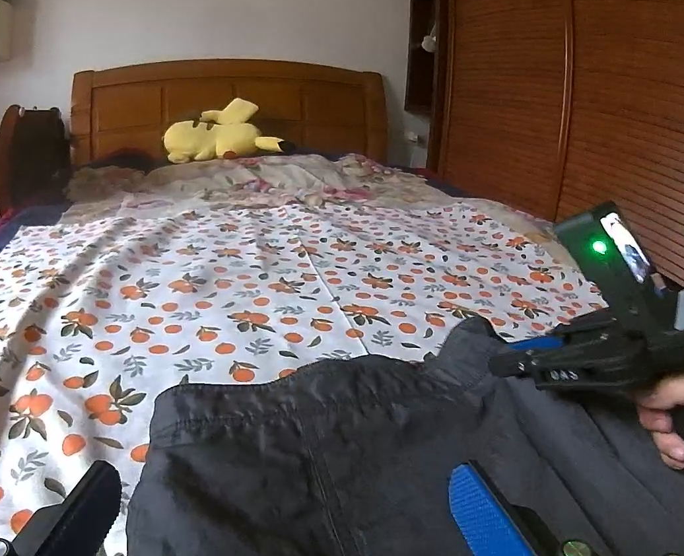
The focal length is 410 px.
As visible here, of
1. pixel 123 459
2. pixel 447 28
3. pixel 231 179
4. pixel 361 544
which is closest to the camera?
pixel 361 544

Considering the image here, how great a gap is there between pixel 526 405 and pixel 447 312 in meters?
0.281

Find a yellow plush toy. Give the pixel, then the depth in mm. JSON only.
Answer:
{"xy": [216, 135], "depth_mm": 1542}

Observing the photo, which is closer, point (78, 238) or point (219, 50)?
point (78, 238)

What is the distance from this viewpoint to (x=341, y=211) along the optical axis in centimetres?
101.9

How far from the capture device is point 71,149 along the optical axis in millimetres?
1452

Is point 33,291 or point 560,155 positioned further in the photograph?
point 560,155

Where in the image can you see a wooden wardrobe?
[618,72]

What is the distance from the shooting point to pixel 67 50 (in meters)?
1.370

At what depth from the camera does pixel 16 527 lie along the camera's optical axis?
0.157 m

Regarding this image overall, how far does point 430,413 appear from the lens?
271mm

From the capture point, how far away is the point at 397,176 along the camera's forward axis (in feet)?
5.268

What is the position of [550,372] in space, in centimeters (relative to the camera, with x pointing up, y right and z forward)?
(-5.5, 13.9, 23.6)

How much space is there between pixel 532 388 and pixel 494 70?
4.893 feet

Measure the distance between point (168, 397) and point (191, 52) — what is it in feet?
6.147

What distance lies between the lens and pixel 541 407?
0.807 feet

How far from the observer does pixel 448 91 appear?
1.646 meters

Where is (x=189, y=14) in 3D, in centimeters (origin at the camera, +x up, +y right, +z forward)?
(129.8, -65.2, 154.8)

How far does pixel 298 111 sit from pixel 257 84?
234 millimetres
